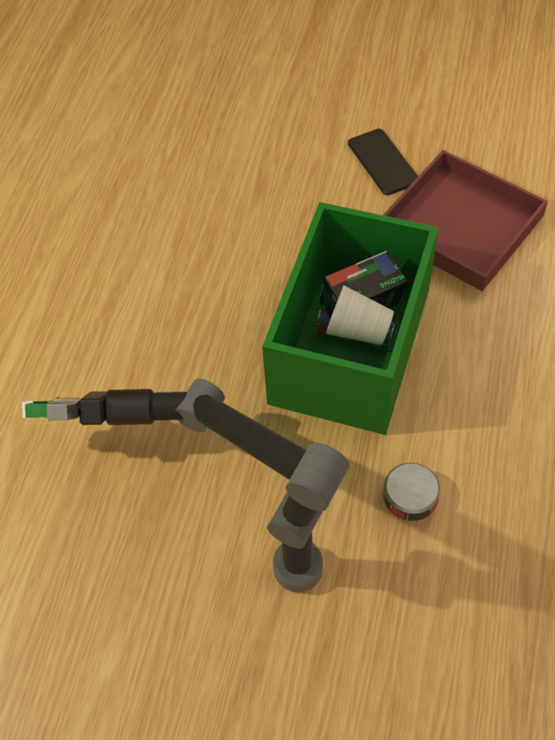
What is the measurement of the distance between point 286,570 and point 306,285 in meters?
0.480

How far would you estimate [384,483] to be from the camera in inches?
59.14

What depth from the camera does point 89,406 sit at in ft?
4.762

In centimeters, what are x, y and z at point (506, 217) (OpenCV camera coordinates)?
(41.9, -27.9, 181.6)

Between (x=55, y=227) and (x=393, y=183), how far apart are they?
2.094 feet

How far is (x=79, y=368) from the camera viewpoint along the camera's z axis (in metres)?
1.673

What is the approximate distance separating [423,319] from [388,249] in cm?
13.9

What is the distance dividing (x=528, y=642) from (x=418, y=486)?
0.269 m

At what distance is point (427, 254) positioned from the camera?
156.2 cm

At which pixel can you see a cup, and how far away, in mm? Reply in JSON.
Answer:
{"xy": [359, 318], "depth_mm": 1500}

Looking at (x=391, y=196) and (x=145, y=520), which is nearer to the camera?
(x=145, y=520)

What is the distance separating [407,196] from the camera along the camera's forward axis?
1.820 meters

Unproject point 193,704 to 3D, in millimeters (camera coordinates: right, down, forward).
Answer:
(-116, 461, 1365)

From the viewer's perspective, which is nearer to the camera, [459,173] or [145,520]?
[145,520]

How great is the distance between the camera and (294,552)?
135.7 cm

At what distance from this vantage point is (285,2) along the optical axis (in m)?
2.177

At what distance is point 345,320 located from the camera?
1500 mm

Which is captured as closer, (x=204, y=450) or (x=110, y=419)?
(x=110, y=419)

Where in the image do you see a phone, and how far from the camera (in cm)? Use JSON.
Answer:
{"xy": [382, 161], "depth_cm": 189.7}
